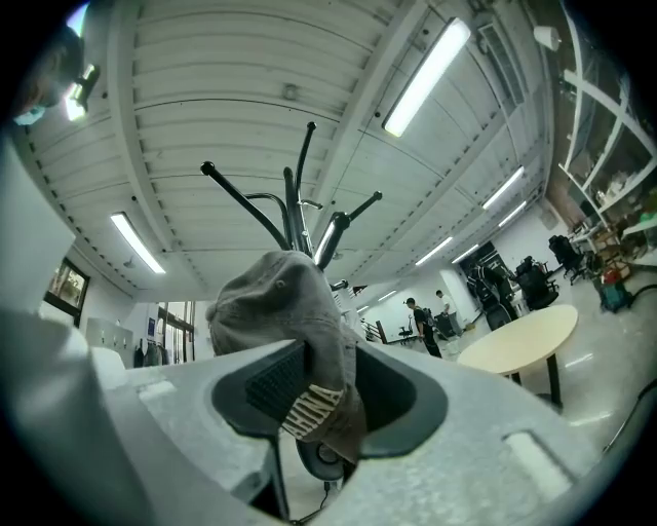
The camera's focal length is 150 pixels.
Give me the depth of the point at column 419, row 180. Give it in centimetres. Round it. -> 200
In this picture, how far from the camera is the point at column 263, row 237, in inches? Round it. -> 90
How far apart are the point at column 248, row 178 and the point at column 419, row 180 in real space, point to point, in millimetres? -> 2308
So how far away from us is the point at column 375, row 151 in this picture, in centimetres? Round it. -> 151
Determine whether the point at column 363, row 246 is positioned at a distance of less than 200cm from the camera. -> No
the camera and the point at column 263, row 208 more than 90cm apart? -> Yes
